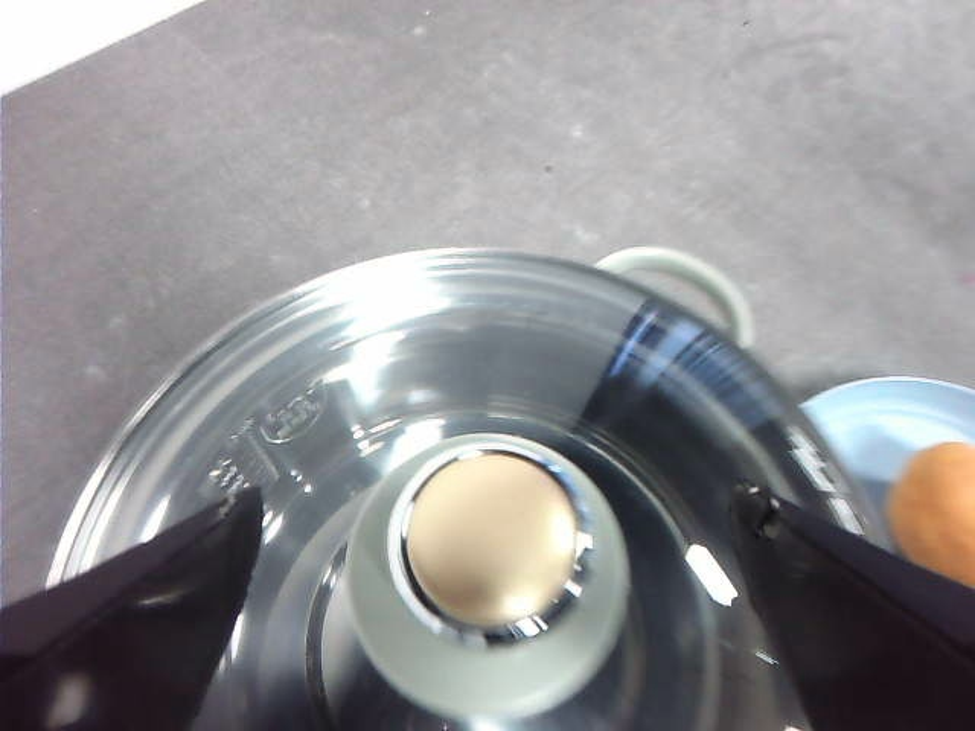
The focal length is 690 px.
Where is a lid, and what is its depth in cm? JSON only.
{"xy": [495, 445], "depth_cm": 16.6}
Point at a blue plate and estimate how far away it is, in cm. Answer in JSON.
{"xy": [875, 422], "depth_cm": 37.9}
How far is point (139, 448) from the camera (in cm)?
21.6
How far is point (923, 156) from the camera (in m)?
0.482
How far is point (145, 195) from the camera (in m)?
0.429
